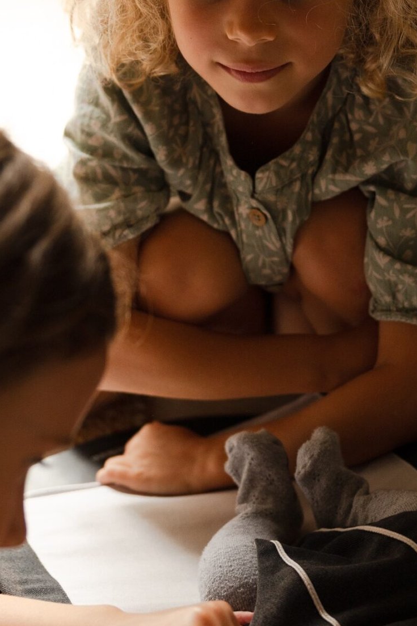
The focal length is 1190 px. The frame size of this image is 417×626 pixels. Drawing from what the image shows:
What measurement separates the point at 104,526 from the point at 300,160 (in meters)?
0.40

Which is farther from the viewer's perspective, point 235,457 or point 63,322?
point 235,457

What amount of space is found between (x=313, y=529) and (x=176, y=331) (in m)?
0.27

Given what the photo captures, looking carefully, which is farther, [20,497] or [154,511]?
[154,511]

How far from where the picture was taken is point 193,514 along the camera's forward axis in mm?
1128

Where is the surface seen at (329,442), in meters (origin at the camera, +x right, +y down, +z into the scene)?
(0.11, 0.12, 1.08)

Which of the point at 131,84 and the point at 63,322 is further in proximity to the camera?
the point at 131,84

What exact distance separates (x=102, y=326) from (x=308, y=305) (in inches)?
26.9

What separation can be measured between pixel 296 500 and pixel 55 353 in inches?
20.7

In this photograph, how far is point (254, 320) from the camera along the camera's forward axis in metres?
1.35

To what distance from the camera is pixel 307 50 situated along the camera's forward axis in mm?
1045

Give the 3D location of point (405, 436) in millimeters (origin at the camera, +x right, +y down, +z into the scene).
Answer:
(193, 121, 1155)

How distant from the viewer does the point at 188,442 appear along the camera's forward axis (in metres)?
1.19

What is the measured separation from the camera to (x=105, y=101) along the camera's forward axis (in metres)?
1.19

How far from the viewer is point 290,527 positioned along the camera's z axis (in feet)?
3.44

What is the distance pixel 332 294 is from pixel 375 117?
0.65ft

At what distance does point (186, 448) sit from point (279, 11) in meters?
0.43

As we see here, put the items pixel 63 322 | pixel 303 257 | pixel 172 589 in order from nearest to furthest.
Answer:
pixel 63 322 → pixel 172 589 → pixel 303 257

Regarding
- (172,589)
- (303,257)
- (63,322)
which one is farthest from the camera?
(303,257)

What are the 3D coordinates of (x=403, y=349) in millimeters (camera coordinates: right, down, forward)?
(192, 36, 1168)

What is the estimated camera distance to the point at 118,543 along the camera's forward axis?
1098 mm

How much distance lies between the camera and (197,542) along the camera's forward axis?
3.61 feet

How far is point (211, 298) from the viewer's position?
1251 mm
